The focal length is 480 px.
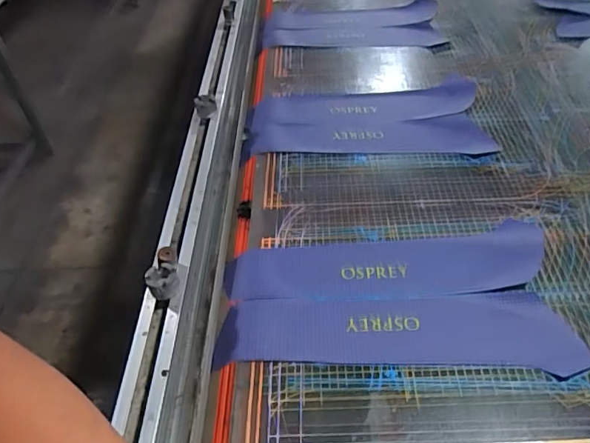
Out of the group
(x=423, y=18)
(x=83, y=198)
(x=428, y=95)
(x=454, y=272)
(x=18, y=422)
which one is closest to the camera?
(x=18, y=422)

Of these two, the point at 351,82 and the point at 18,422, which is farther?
the point at 351,82

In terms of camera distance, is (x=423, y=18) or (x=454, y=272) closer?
(x=454, y=272)

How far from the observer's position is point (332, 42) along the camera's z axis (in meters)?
1.169

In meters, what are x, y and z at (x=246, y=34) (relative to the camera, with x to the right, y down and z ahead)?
(-0.120, -0.471, 1.205)

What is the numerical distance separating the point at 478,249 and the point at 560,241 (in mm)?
130

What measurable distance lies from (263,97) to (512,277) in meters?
0.611

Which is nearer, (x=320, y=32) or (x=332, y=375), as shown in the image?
(x=332, y=375)

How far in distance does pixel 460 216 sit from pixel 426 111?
0.909 ft

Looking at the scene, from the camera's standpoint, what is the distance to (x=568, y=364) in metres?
0.547

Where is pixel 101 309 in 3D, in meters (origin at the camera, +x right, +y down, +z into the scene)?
(-0.625, 0.283, 1.572)

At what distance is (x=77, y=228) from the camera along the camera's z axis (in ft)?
6.226

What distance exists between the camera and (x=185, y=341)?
602 mm

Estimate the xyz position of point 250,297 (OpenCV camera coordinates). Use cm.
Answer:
(-5.9, 10.2, 64.2)

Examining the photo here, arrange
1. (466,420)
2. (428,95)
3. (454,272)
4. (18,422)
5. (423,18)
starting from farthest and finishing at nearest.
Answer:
(423,18)
(428,95)
(454,272)
(466,420)
(18,422)

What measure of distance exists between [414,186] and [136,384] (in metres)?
0.499

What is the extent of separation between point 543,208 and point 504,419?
353mm

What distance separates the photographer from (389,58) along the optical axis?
1066mm

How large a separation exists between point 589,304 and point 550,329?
7.6 cm

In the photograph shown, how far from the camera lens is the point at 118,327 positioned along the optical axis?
1.540 meters

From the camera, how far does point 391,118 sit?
0.895m

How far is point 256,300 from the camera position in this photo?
63.9 cm

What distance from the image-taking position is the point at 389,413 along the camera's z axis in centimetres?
52.7
